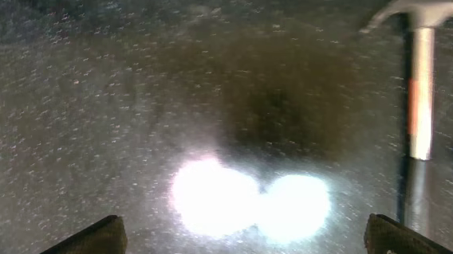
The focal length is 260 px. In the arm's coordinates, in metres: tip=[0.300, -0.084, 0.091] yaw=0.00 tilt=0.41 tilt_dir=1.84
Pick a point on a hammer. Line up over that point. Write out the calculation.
Hammer: at (420, 97)
Going straight down, the gripper lands at: (261, 170)
Offset right in the image ≈ 0.100 m
Offset up in the image ≈ 0.053 m
Image right, in the arm's axes = (cos(yaw), sin(yaw)) = (cos(0.00), sin(0.00)) = (1.000, 0.000)
Image up, in the arm's axes = (-sin(yaw), cos(yaw)) = (0.000, 1.000)
Move = offset right * image right + offset up * image up = 0.100 * (1.000, 0.000) + 0.053 * (0.000, 1.000) = (0.100, 0.053) m
New position = tip + move = (0.300, -0.084) + (0.100, 0.053) = (0.400, -0.031) m
Length of the move = sqrt(0.100^2 + 0.053^2) = 0.113 m
Lined up before moving (within 0.02 m)? 0.113 >= 0.02, so no
